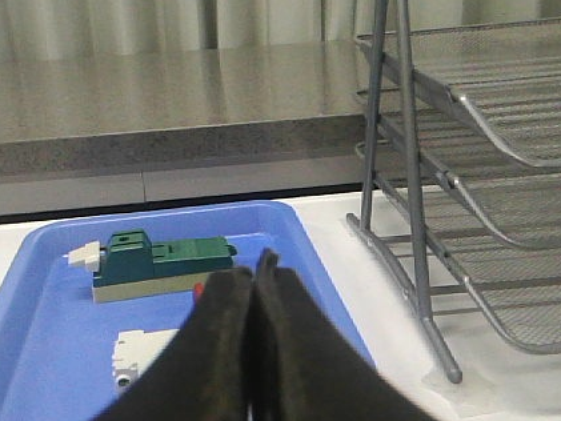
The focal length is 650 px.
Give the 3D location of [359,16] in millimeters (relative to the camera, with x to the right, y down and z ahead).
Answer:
(146, -359, 1198)

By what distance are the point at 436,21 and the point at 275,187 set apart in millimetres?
695

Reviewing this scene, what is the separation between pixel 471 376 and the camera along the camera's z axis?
453mm

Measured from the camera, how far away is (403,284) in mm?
538

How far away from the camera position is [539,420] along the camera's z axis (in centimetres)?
40.7

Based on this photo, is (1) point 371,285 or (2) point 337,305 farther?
(1) point 371,285

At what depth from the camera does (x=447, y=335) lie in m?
0.497

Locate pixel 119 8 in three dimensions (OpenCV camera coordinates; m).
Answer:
(-0.278, -0.347, 1.095)

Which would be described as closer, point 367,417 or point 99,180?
point 367,417

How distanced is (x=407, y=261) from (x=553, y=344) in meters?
0.178

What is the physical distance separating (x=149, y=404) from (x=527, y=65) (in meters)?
0.614

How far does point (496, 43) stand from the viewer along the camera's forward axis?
0.650 m

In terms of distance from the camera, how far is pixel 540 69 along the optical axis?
0.601m

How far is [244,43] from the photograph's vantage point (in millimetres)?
1179

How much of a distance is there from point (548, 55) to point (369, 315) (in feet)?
1.075

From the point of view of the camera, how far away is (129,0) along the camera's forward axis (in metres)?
1.094

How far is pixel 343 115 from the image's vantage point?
717mm

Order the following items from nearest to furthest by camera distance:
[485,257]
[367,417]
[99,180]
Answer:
[367,417] → [485,257] → [99,180]

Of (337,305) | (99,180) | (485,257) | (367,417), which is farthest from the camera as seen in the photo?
(99,180)

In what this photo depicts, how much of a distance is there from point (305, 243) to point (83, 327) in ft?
0.647

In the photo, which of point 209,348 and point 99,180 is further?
point 99,180

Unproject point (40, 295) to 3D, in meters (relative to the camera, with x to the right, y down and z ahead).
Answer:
(-0.204, 0.072, 0.556)

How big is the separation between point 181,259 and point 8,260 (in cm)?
20.1
